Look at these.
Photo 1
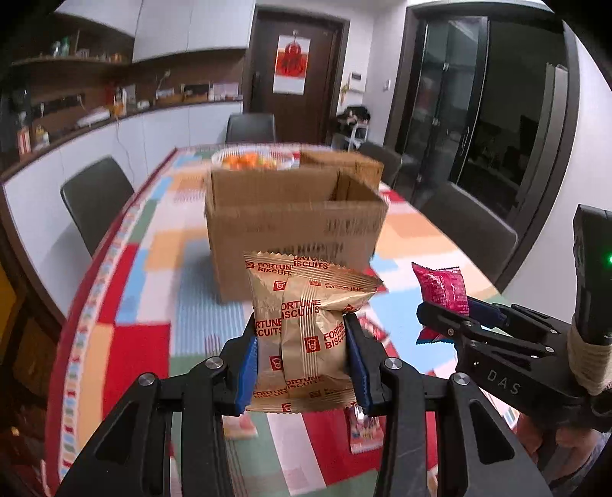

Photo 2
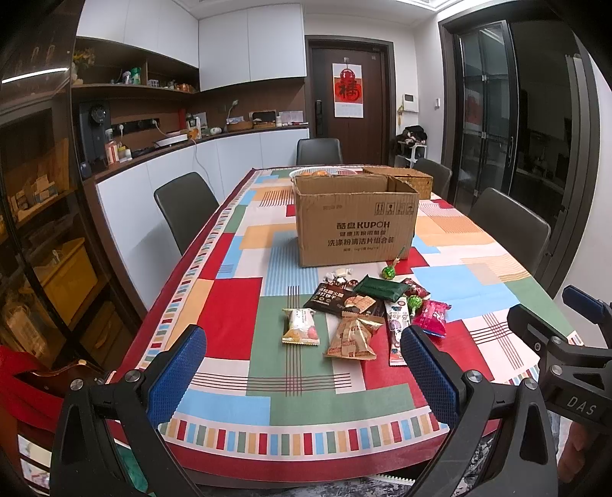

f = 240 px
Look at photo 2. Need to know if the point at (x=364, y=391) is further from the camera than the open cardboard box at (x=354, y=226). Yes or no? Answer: no
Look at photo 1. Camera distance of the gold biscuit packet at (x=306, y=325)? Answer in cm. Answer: 9.7 cm
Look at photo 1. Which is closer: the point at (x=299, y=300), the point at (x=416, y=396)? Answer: the point at (x=416, y=396)
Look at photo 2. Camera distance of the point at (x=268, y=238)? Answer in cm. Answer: 58.5 cm
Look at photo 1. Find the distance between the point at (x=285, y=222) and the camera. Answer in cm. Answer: 26.1 cm
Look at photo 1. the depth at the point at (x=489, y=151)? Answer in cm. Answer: 232.9 cm
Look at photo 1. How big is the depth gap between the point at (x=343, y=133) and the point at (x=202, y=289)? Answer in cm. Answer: 181.3 cm
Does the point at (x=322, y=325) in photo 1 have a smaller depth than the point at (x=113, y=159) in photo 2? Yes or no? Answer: yes
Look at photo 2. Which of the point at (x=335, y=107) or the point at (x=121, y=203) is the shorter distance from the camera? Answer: the point at (x=121, y=203)
